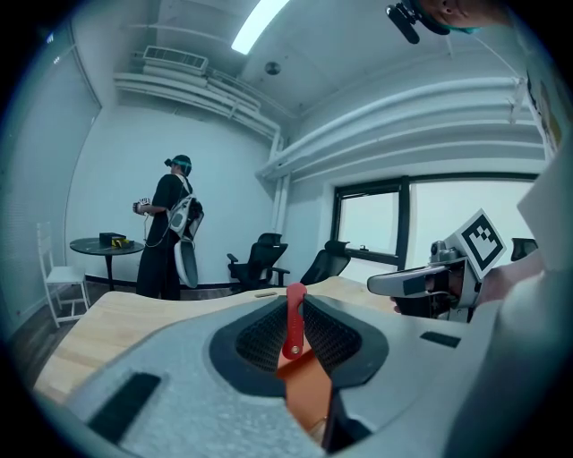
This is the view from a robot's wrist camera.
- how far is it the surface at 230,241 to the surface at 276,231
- around 0.74m
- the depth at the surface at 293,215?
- around 2.12m
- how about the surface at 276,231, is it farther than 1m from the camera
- yes
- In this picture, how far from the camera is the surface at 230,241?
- around 2.01m
